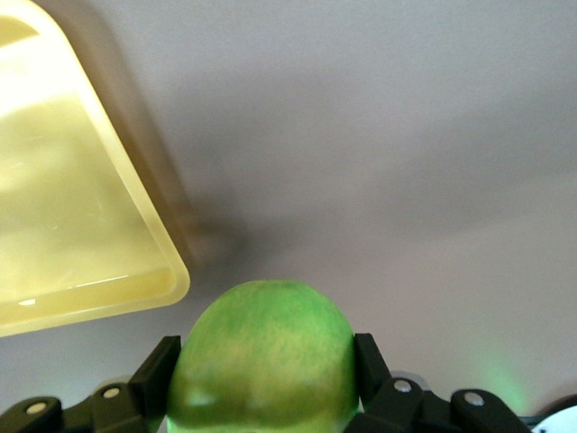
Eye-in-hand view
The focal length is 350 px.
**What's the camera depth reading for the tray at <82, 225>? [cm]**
I'd say 32.4cm.

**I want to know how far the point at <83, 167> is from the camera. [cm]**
Depth: 29.5cm.

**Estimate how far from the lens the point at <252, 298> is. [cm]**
About 14.0cm from the camera.

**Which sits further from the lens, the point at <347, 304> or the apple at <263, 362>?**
The point at <347, 304> is farther.

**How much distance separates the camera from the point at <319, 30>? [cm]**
The depth is 24.0cm.

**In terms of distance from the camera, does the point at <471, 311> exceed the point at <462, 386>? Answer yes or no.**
No.

